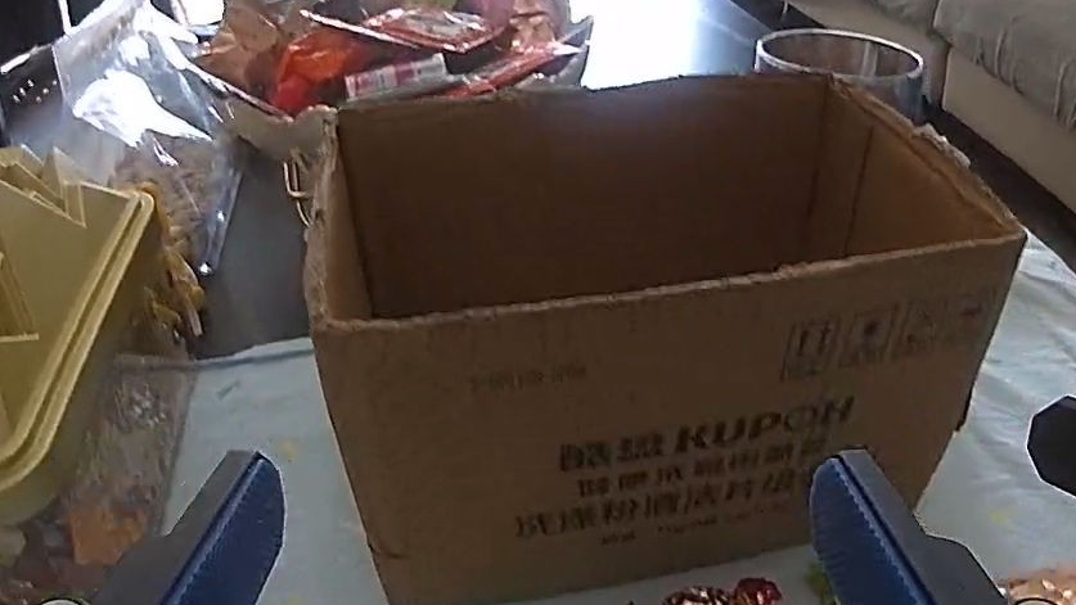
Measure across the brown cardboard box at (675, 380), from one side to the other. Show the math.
True size: about 20.0 cm
Edge pixels: (647, 84), (694, 566)
Size in the image = sqrt((694 - 647)^2 + (566 - 84)^2) = 484 px
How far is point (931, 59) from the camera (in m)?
1.29
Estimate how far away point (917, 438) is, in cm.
27.3
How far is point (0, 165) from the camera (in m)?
0.28
